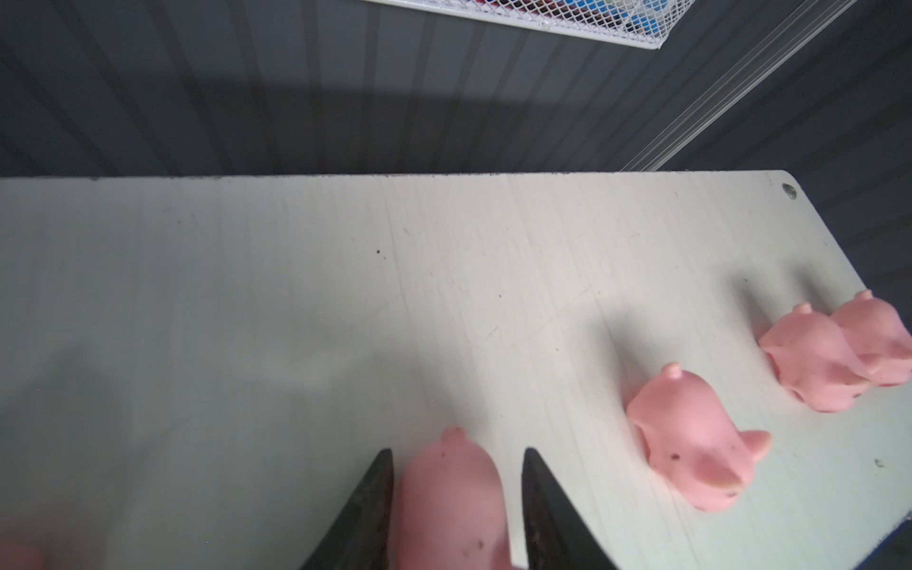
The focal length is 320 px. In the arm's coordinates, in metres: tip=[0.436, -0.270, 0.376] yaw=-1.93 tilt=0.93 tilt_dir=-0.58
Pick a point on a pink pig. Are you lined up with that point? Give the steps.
Pink pig: at (701, 454)
Going straight down, the gripper lands at: (443, 468)
Offset right in the picture ≈ 0.086 m
Offset up in the picture ≈ 0.004 m
Picture right, in the arm's axes = (cos(yaw), sin(yaw)) = (cos(-1.93), sin(-1.93)) = (-0.352, -0.936)
Picture up, in the arm's axes = (-sin(yaw), cos(yaw)) = (0.936, -0.352)
Move = offset right × picture right + offset up × picture up = 0.086 × (-0.352, -0.936) + 0.004 × (0.936, -0.352) = (-0.027, -0.082) m
New position = tip + move = (0.436, -0.270) + (-0.027, -0.082) = (0.409, -0.352) m
Distance to move = √((-0.027)² + (-0.082)²) = 0.086 m
Lined up (within 0.02 m)? 0.086 ≥ 0.02, so no
